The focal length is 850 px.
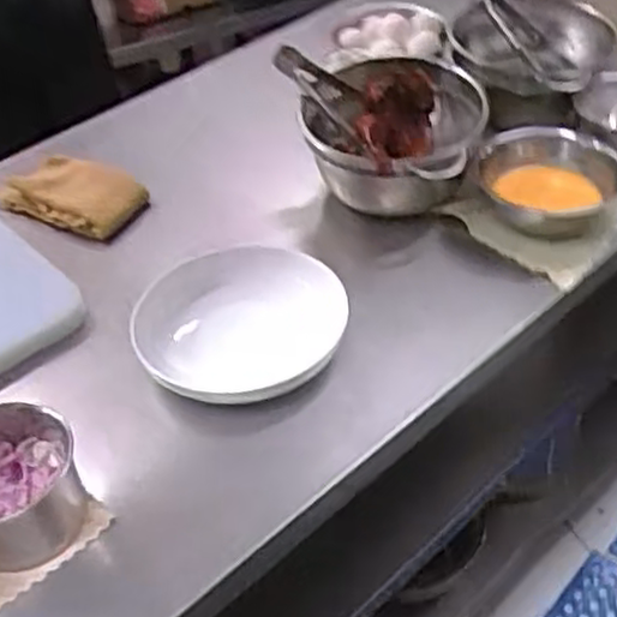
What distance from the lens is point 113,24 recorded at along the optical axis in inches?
88.99

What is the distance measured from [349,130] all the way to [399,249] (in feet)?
0.518

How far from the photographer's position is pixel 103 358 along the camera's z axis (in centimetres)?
93.1

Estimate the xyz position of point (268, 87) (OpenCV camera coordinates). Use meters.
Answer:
(-0.050, -0.279, 1.117)

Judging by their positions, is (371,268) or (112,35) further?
(112,35)

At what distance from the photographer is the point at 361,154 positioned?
1.017 m

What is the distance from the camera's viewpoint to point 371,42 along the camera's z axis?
115.7 cm

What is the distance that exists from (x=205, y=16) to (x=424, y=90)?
131.2cm

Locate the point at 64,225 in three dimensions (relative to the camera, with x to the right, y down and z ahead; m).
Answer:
(-0.298, -0.101, 1.084)

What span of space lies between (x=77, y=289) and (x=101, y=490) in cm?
26.6

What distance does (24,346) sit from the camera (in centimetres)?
96.0

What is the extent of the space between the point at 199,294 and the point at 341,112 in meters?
0.324

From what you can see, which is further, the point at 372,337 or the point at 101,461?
the point at 372,337

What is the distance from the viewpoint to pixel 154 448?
32.57 inches

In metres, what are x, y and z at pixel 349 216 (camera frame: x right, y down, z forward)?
(0.053, -0.116, 1.094)

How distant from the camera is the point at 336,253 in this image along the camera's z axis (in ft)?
3.585

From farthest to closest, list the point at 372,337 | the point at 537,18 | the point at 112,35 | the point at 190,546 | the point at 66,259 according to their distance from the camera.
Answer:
1. the point at 112,35
2. the point at 537,18
3. the point at 66,259
4. the point at 372,337
5. the point at 190,546

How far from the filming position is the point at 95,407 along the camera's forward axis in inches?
34.22

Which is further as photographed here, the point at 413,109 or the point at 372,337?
the point at 413,109

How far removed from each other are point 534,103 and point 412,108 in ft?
0.581

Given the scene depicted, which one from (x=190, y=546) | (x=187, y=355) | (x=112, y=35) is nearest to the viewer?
(x=190, y=546)

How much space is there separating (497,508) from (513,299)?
0.806 meters

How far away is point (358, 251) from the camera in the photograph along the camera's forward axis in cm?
108.8
